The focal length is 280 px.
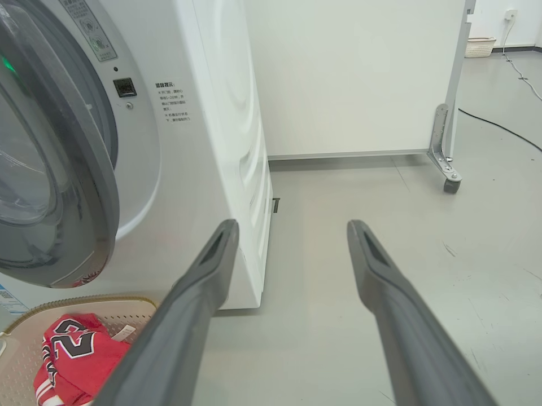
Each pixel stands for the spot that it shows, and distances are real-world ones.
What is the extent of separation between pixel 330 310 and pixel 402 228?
0.312 meters

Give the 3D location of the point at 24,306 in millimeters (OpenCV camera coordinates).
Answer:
(-518, 218, 579)

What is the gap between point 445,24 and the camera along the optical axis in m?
0.694

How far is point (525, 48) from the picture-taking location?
2346 millimetres

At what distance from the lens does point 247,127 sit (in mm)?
536

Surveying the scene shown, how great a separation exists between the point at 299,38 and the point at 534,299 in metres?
0.809

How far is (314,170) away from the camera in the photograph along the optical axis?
100.2cm

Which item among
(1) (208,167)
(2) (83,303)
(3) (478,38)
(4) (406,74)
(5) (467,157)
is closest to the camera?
(1) (208,167)

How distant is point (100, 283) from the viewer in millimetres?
510

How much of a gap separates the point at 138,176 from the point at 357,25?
68.5 cm

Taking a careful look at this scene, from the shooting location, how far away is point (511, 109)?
1.261 meters

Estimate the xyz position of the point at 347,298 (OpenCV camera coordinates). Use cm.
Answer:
(15.6, 19.6, 56.2)

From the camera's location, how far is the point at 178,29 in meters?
0.265

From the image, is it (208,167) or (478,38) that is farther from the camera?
(478,38)

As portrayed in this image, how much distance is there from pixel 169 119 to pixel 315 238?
498mm

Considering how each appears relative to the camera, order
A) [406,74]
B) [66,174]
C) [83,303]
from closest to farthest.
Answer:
[66,174] → [83,303] → [406,74]

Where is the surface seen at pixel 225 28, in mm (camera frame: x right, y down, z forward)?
(-68, -260, 409)

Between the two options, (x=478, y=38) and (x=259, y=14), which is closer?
(x=259, y=14)

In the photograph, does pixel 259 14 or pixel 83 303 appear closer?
pixel 83 303

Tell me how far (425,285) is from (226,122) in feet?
1.669

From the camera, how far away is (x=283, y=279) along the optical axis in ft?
2.041

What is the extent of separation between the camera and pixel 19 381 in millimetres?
432

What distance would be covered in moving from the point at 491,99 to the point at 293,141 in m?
1.222
